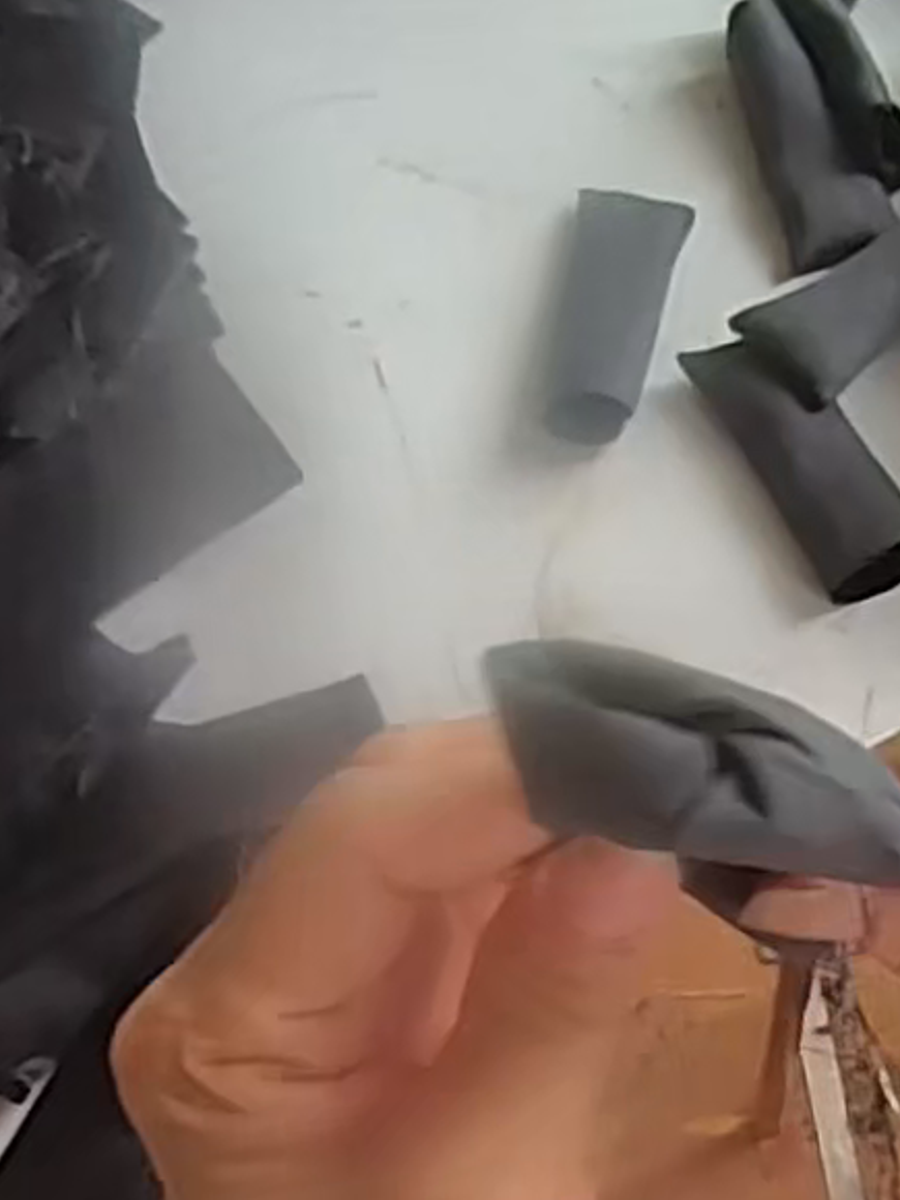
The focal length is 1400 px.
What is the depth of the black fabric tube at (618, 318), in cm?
48.8
